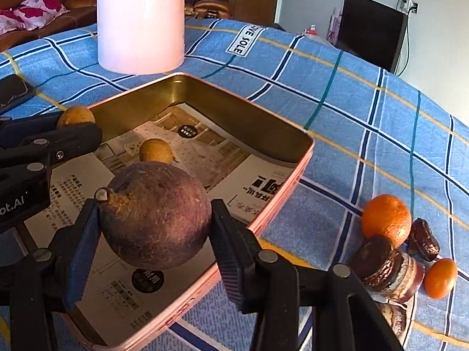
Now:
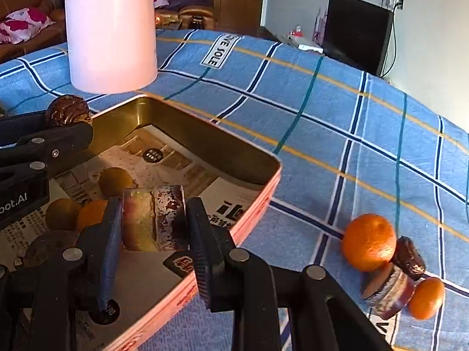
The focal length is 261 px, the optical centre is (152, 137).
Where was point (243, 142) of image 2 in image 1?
[278, 119]
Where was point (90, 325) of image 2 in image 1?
[134, 294]
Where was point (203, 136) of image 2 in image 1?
[237, 115]
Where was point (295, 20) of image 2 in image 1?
[310, 18]
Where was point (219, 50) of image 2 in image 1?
[244, 39]
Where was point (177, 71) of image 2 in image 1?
[204, 57]
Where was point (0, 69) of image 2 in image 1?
[25, 47]
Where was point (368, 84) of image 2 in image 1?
[385, 79]
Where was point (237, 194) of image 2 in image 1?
[270, 170]
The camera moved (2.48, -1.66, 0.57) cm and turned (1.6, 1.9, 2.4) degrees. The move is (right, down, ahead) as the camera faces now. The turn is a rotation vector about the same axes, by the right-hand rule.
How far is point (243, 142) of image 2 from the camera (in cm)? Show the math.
Same point in image 1: (278, 119)
Lens distortion: too large to triangulate
Depth by eye: about 18.8 cm
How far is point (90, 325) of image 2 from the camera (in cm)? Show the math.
Same point in image 1: (134, 294)
Lens distortion: too large to triangulate
Depth by eye: about 12.0 cm
